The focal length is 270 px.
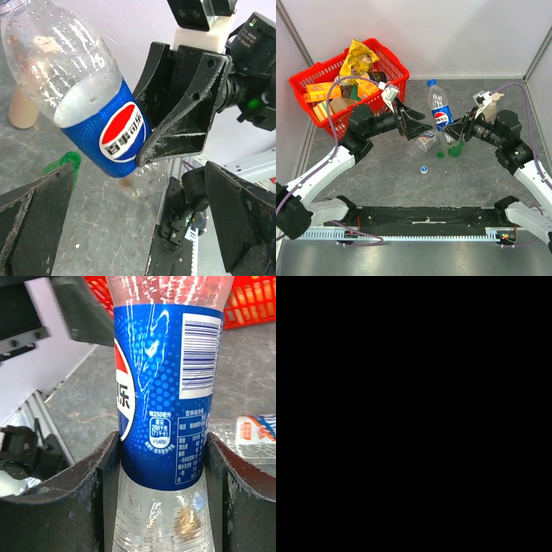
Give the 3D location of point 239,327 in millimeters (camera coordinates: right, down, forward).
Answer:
(205, -174, 522)

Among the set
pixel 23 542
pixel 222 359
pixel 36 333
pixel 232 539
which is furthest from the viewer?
pixel 222 359

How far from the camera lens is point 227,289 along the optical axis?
0.10m

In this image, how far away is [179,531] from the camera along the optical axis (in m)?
0.14

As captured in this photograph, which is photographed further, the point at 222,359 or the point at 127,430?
the point at 222,359

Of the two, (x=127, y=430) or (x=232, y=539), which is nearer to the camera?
(x=232, y=539)

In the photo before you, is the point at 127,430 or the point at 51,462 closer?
the point at 127,430

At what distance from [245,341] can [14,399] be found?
0.67 m

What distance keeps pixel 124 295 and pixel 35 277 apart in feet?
0.46

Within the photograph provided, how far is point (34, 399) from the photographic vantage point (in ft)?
2.72

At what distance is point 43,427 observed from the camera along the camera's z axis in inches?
29.04

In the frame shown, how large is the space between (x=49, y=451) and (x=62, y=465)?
51mm

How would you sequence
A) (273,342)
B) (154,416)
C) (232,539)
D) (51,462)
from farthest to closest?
(51,462)
(273,342)
(154,416)
(232,539)

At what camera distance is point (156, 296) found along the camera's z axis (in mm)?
98

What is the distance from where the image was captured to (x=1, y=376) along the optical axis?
78.0 centimetres

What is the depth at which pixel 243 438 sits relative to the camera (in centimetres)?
35.1

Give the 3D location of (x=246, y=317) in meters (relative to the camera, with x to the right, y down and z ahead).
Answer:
(0.204, -0.183, 0.482)

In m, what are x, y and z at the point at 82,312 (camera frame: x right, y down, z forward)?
(-0.040, -0.073, 0.196)

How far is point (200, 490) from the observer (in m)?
0.13

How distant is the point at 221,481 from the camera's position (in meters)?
0.10

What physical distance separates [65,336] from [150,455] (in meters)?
0.76

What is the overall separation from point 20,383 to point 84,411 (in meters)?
0.27

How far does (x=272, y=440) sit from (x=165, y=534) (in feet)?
0.82
